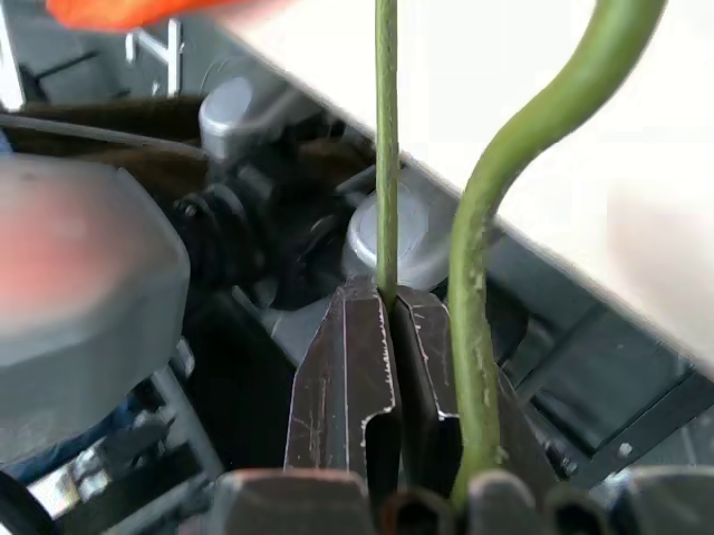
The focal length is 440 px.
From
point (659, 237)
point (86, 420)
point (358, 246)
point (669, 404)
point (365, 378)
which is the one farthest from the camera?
point (669, 404)

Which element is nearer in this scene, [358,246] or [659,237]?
[659,237]

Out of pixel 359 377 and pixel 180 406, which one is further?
pixel 180 406

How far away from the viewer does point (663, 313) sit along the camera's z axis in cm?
11.9

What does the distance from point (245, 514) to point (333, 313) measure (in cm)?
3.7

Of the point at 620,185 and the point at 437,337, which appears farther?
the point at 620,185

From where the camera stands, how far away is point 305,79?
0.193 m

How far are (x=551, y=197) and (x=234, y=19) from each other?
6.87 inches

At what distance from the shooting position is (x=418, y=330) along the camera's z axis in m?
0.069

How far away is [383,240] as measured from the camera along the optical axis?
0.083 metres

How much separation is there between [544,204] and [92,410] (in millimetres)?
244

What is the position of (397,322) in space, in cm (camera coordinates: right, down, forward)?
(0.8, 1.0, 7.6)

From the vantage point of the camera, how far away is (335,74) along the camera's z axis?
18.1 cm

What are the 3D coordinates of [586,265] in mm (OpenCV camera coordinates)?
(70, 0, 131)

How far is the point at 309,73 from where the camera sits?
7.50 inches

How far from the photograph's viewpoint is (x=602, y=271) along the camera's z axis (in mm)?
128

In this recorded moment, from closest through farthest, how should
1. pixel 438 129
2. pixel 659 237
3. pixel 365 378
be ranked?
pixel 365 378, pixel 659 237, pixel 438 129

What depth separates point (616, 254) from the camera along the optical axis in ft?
0.410

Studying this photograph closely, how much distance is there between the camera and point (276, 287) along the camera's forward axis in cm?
33.8

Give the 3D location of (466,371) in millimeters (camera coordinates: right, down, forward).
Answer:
(15, 14, 57)

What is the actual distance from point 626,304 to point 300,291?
24.4 centimetres

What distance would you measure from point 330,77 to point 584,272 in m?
0.124

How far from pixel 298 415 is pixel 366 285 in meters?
0.028
